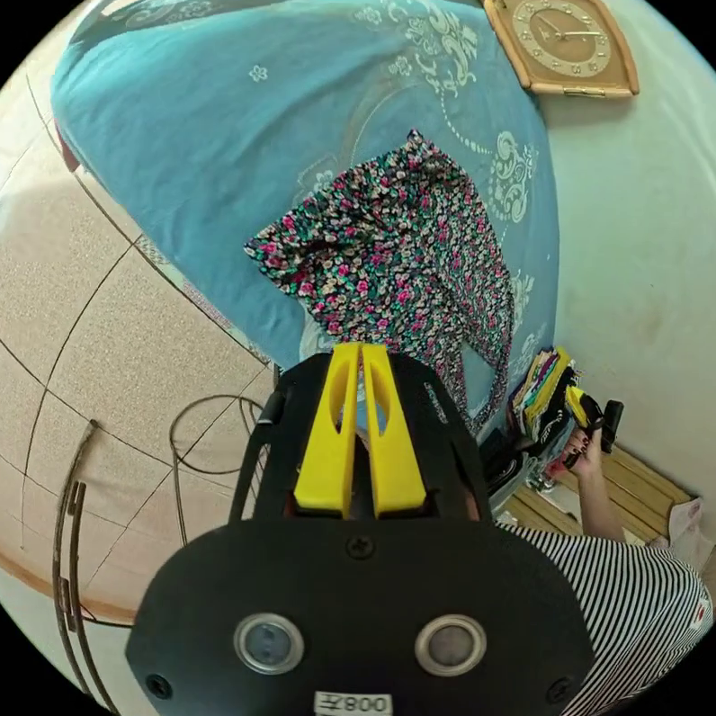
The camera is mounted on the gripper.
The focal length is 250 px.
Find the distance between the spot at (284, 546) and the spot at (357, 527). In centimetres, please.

1.8 centimetres

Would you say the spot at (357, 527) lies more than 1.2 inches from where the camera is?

yes

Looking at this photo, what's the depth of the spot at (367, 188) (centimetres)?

27.7 centimetres

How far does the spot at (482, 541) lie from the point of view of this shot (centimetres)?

4.7 centimetres

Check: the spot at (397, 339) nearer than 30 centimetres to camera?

no

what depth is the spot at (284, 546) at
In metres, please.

0.047 metres

